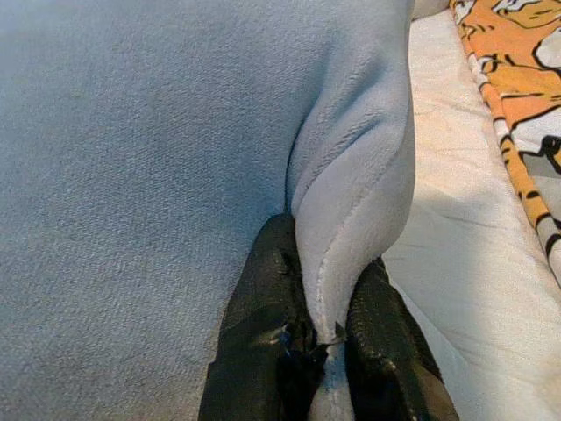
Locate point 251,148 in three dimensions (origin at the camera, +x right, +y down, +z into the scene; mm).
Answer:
(-8, -16, 99)

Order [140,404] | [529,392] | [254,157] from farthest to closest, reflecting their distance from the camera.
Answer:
1. [529,392]
2. [254,157]
3. [140,404]

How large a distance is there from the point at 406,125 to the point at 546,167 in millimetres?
310

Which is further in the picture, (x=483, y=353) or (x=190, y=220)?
(x=483, y=353)

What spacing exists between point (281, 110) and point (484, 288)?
237mm

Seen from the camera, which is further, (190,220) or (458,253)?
(458,253)

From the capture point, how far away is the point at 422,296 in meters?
0.274

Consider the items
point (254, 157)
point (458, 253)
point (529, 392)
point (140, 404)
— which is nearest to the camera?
point (140, 404)

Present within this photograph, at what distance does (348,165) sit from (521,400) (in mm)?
206

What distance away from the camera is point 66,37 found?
9.6 cm

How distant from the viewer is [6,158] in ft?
0.280

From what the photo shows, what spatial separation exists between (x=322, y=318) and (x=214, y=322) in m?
0.033

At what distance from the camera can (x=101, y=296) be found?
0.078 m

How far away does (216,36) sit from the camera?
96 millimetres

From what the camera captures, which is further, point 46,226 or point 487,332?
point 487,332

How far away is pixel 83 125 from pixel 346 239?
70 millimetres

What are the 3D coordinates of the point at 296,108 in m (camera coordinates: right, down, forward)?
(0.004, -0.028, 0.100)

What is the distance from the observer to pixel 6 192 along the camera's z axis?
82mm

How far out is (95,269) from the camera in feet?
0.260

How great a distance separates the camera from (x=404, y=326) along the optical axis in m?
0.062

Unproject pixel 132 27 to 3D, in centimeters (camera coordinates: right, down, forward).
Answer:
(-4.0, -4.8, 9.5)

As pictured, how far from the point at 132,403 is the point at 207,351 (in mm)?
18

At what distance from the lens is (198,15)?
9.6cm
